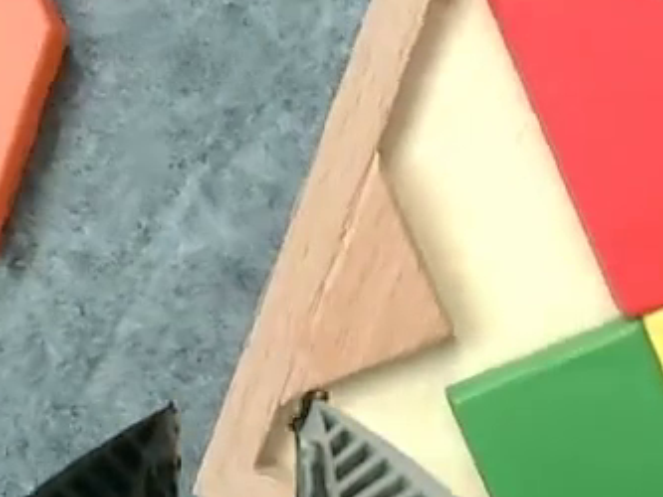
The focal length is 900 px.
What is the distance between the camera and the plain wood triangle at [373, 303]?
170 mm
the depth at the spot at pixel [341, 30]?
170 mm
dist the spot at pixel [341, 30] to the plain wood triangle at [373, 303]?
51 mm
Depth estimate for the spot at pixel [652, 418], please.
162 mm
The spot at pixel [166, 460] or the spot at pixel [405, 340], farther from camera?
The spot at pixel [405, 340]
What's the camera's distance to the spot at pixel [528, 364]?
164 mm
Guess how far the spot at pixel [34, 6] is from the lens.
163 mm
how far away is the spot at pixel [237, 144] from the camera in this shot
173 mm
